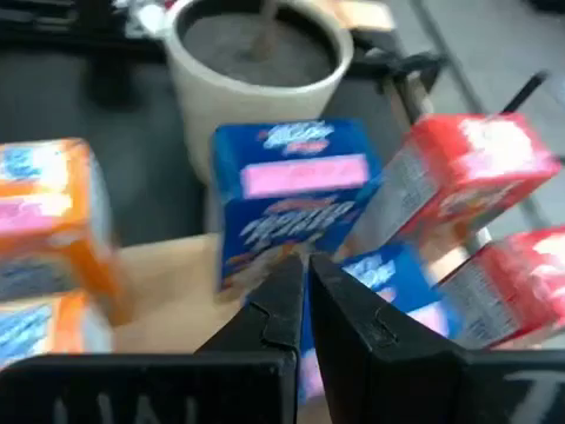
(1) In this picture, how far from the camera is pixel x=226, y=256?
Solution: Approximately 7.6 in
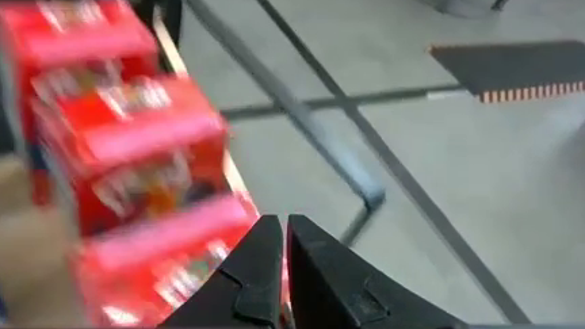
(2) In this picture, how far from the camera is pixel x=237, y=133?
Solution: Approximately 64.9 in
